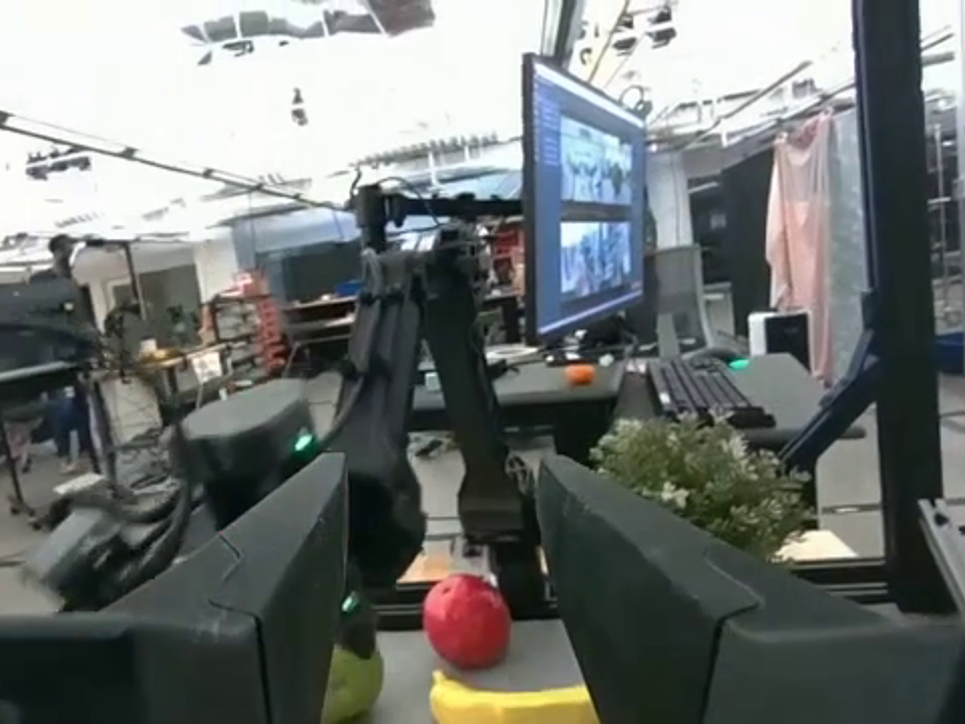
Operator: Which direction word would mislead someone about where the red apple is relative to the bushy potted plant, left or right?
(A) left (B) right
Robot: B
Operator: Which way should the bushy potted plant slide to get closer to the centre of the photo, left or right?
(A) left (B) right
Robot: A
